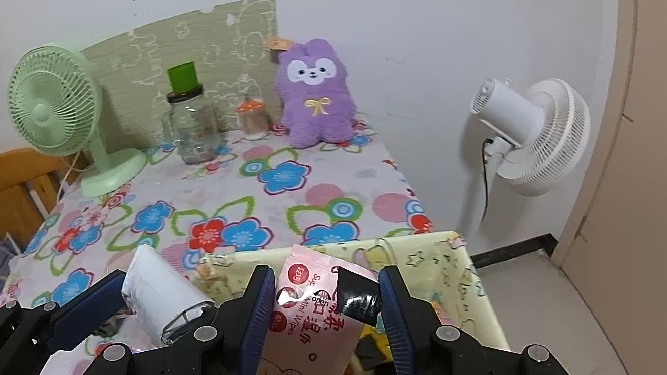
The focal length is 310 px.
What's the purple plush rabbit seen at column 310, row 81's width? In cm, please.

12.2cm

Order the white fan seen at column 540, row 127 and the colourful packet seen at column 310, row 343 by distance to the camera: which is closest?

The colourful packet sits closer.

What's the length of the vector from the purple plush rabbit seen at column 310, row 81 to the colourful packet seen at column 310, row 343? In cm, please.

Around 49.7cm, point to point.

